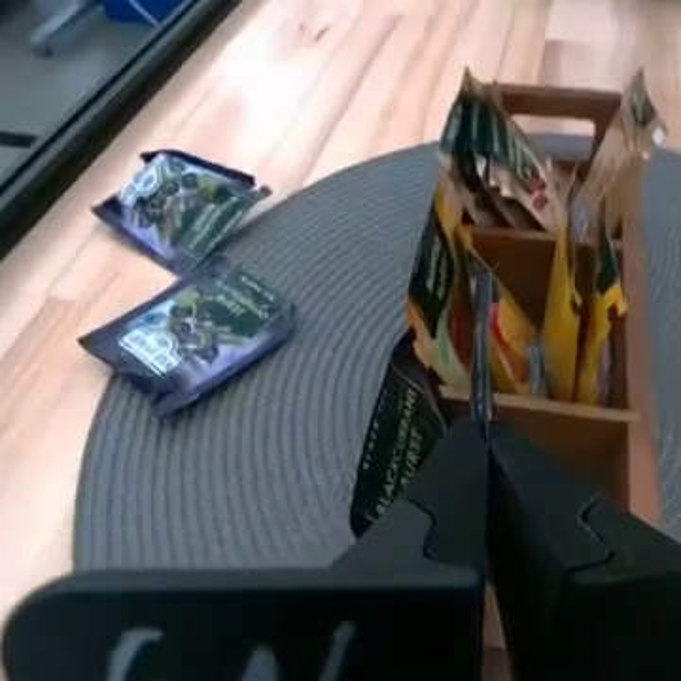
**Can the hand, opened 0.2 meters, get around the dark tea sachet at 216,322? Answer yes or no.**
yes

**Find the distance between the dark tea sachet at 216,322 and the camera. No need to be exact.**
0.27 meters

